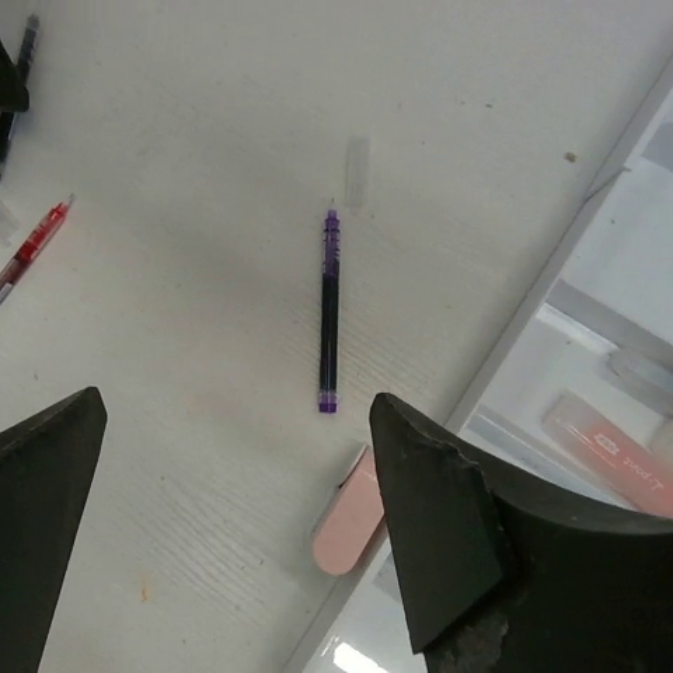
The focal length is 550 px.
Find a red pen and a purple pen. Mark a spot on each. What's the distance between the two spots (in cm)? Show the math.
Red pen: at (6, 281), depth ≈ 32.8 cm
Purple pen: at (328, 314), depth ≈ 30.7 cm
Difference across the image ≈ 19.2 cm
Depth difference = 32.8 - 30.7 = 2.1 cm
Distance = sqrt(difference across the image^2 + depth difference^2) = sqrt(19.2^2 + 2.1^2) = 19.3 cm
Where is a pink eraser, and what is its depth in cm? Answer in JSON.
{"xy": [349, 519], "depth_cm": 26.1}
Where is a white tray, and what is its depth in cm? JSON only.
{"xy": [568, 293], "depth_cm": 28.3}
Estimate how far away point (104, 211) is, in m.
0.34
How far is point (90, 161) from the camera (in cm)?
34.1
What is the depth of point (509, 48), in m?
0.33
